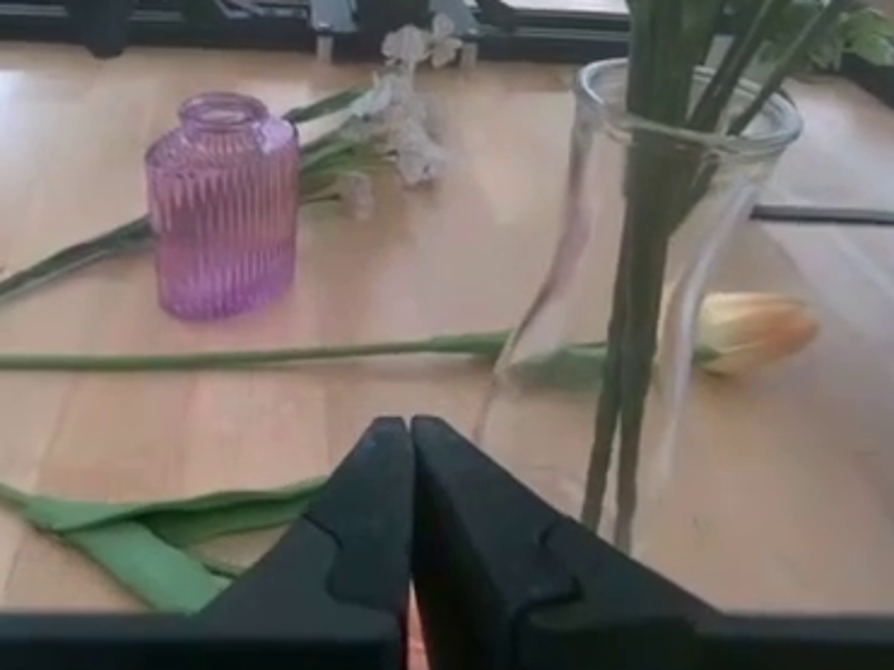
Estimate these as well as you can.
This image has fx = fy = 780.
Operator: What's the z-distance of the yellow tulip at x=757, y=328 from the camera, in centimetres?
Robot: 29.6
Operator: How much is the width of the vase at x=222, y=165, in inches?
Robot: 2.3
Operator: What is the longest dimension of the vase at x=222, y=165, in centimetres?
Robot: 8.7
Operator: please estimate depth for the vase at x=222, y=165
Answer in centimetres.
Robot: 28.8
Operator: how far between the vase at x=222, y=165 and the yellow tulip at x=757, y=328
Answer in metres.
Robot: 0.211
